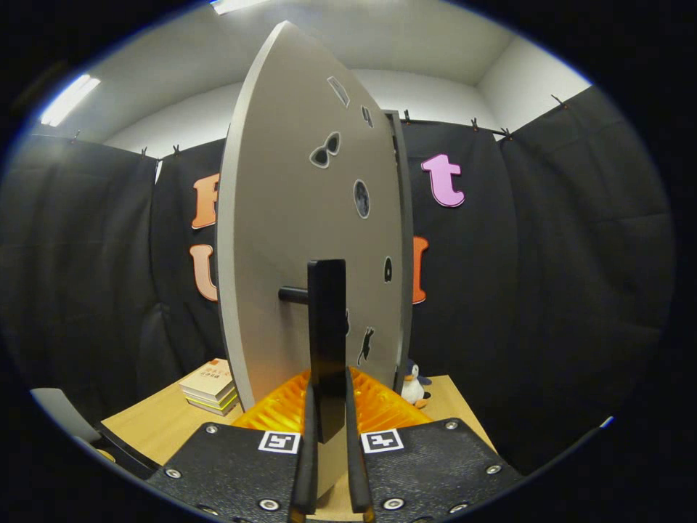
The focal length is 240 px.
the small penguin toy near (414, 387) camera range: 0.574 meters
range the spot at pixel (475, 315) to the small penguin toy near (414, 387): 0.454 meters
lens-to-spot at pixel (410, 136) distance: 0.870 meters
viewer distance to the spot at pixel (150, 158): 0.867 meters
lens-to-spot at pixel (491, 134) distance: 0.829 meters
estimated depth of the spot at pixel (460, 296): 0.855 meters
